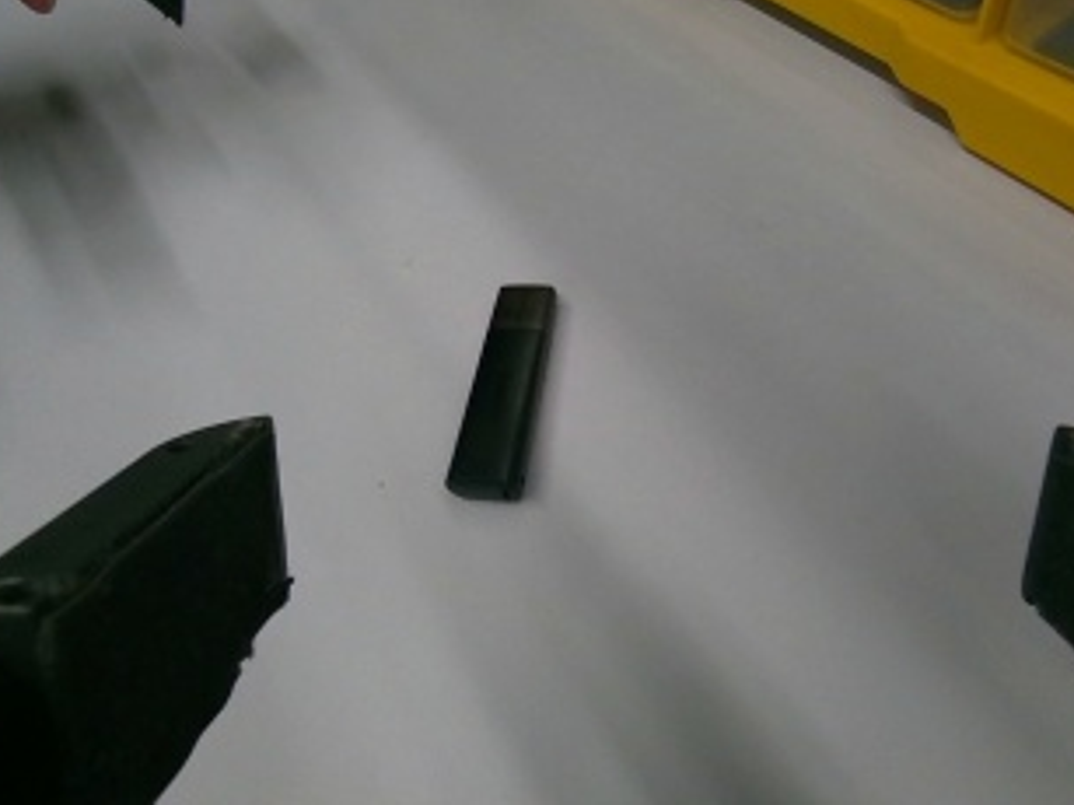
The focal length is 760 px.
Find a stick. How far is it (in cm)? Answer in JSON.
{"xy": [505, 390], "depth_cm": 18.9}
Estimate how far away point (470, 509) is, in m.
0.183
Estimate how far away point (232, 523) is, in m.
0.076
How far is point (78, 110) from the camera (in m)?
0.312
